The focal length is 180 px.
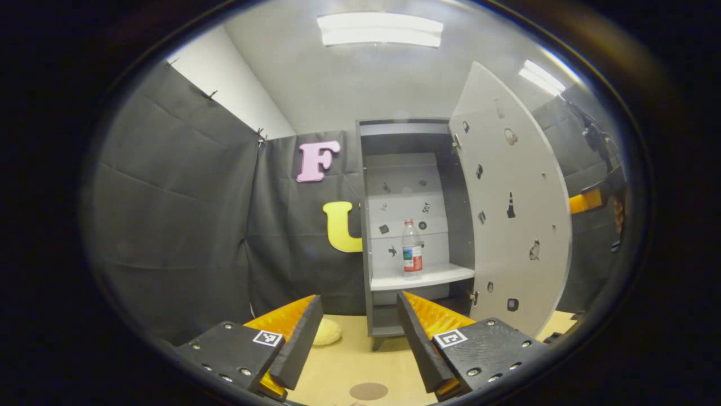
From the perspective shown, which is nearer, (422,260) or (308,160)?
(422,260)

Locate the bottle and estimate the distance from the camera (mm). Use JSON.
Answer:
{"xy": [412, 248], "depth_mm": 554}

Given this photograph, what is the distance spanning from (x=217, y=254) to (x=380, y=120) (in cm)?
104.4

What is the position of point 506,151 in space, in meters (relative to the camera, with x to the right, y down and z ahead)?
(0.335, -0.139, 0.290)

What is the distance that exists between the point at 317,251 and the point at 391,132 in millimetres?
750

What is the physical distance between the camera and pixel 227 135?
84.8 centimetres

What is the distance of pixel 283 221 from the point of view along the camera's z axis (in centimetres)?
97.5

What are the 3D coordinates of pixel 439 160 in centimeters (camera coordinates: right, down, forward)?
(39.2, -24.7, 80.3)

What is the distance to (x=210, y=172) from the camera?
722 mm

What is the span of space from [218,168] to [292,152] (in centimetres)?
53.9

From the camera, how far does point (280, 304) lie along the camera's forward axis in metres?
0.857

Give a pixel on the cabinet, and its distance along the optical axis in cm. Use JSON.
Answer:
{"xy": [417, 129], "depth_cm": 60.9}

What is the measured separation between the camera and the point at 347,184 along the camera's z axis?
1057 mm

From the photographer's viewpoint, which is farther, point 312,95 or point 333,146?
point 312,95

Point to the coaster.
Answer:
(368, 391)

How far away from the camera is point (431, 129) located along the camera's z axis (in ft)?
1.977

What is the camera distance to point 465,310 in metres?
0.483

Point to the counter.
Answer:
(349,366)

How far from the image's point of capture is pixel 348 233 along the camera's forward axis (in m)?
0.933

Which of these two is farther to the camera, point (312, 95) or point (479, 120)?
point (312, 95)

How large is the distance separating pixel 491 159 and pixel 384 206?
0.532m
